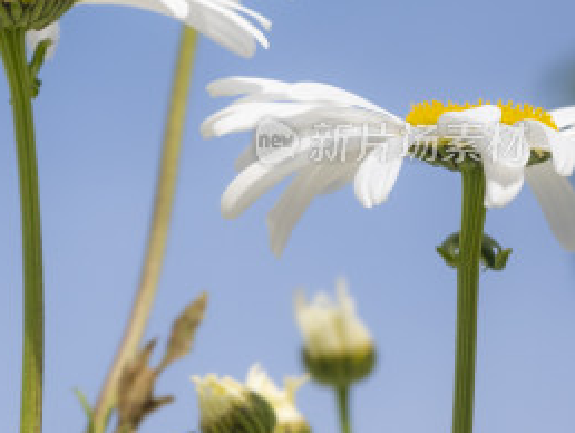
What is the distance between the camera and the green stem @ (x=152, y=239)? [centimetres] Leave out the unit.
41.8
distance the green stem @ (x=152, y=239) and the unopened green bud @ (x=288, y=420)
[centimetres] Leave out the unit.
4.6
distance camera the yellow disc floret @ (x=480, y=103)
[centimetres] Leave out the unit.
34.7
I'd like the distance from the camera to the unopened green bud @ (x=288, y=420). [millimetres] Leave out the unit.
381
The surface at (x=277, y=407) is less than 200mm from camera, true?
no
